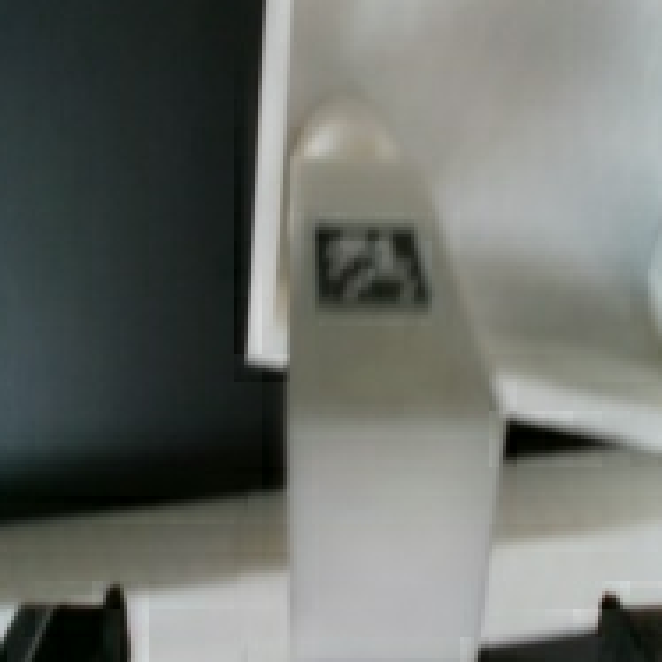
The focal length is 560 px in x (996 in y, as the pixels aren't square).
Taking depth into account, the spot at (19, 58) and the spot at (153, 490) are 3.4 in apart.
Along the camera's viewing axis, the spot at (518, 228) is 6.9 in out.
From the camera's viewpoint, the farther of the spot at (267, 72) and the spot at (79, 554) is the spot at (79, 554).
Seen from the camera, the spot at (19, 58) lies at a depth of 6.5 in.
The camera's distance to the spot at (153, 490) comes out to 7.5 in.
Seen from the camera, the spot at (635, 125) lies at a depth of 6.8 in.
